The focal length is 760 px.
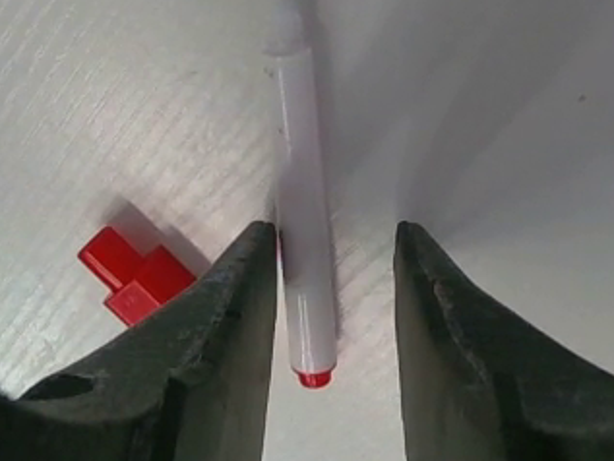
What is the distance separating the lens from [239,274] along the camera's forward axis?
114mm

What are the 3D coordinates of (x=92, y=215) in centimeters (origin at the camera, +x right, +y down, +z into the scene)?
(-4.4, -0.3, 15.8)

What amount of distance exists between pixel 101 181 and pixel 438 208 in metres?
0.067

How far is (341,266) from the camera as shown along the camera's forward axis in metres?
0.156

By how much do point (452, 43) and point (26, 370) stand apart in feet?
0.395

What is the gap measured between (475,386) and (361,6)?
0.258ft

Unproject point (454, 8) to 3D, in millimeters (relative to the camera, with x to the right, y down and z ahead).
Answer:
(26, -39, 128)

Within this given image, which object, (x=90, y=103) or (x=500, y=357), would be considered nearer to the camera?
(x=500, y=357)

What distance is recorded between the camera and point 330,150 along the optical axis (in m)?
0.144

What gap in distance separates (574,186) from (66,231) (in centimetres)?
10.3

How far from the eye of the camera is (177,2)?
134 millimetres

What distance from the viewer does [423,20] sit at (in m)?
0.130

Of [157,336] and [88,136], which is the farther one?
[88,136]

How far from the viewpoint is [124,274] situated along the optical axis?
0.153 meters

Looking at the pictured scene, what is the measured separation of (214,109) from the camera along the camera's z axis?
0.143m

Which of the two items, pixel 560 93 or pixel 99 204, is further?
pixel 99 204

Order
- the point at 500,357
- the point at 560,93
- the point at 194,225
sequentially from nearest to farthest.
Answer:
the point at 500,357
the point at 560,93
the point at 194,225

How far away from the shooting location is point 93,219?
15.8 centimetres

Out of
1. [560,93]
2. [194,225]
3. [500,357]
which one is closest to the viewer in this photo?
[500,357]

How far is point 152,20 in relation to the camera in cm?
13.7

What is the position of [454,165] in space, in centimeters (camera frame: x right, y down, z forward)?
(2.8, -1.2, 14.2)

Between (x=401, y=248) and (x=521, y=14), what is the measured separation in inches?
1.81

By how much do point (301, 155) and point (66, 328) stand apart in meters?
0.069
